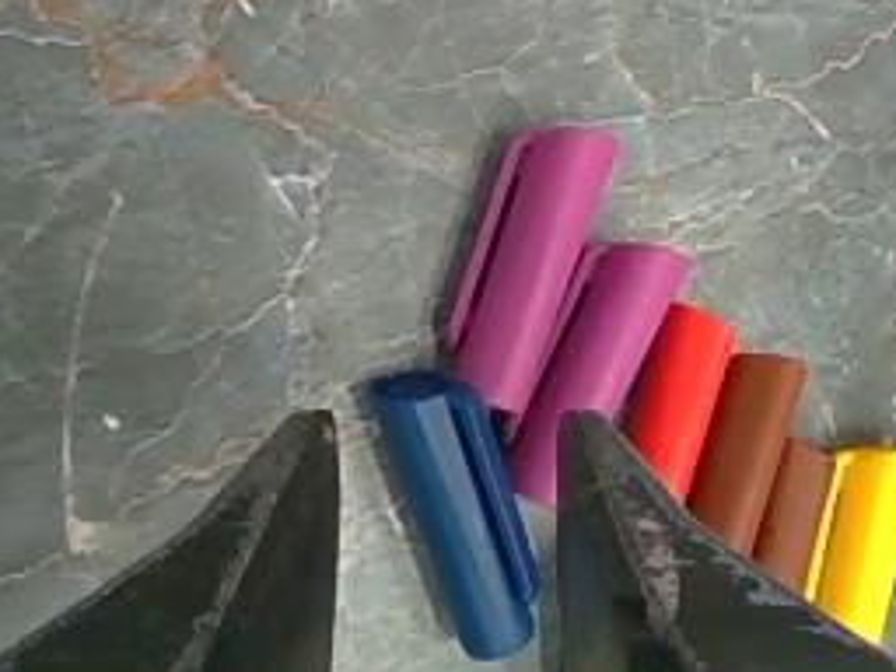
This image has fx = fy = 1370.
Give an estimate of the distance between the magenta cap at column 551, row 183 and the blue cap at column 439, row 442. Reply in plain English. Straight-line distance, the magenta cap at column 551, row 183 to the blue cap at column 439, row 442: 4 cm.
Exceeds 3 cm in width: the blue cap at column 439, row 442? No.
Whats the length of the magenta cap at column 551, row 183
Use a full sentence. The maximum extent of the magenta cap at column 551, row 183 is roughly 4 cm.
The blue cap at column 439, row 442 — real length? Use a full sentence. Judging from the image, the blue cap at column 439, row 442 is about 4 cm long.
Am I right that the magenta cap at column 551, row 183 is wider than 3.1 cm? No.
